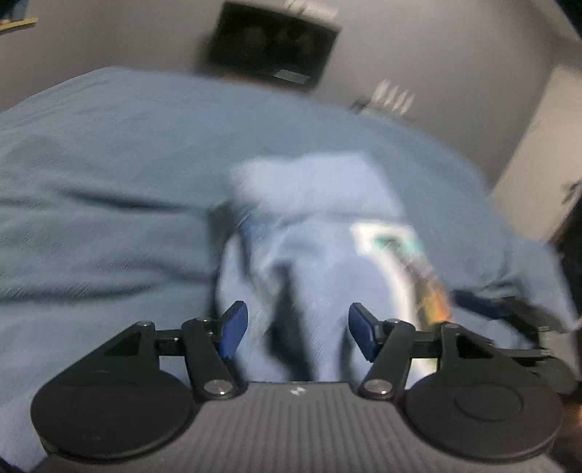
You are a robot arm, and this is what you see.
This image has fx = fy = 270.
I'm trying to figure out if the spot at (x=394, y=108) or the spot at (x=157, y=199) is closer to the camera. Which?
the spot at (x=157, y=199)

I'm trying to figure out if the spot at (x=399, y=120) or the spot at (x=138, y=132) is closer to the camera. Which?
the spot at (x=138, y=132)

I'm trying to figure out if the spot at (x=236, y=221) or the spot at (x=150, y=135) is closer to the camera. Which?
the spot at (x=236, y=221)

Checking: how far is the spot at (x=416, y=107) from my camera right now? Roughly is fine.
1760 millimetres

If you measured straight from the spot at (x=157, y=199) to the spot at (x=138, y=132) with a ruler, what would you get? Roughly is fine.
246 millimetres

